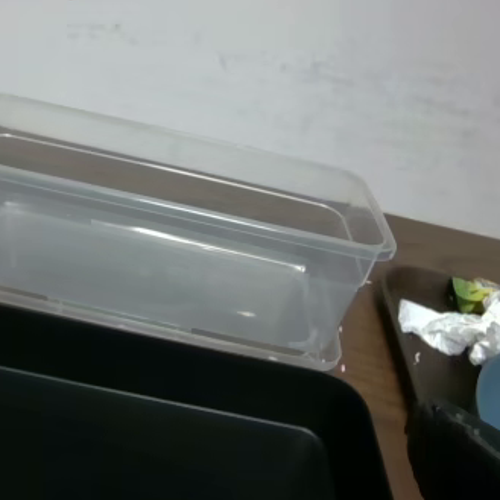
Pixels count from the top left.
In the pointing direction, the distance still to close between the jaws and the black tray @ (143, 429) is 136 mm.
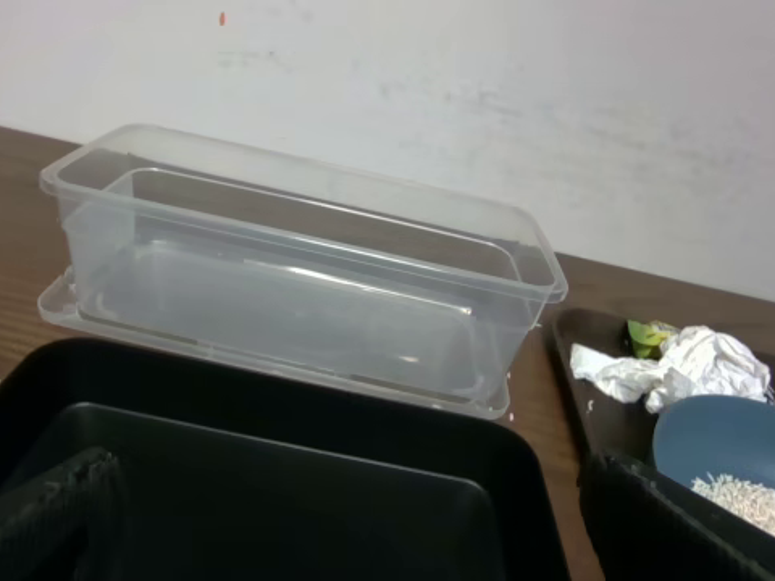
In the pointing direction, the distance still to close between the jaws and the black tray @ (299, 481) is 136 mm.
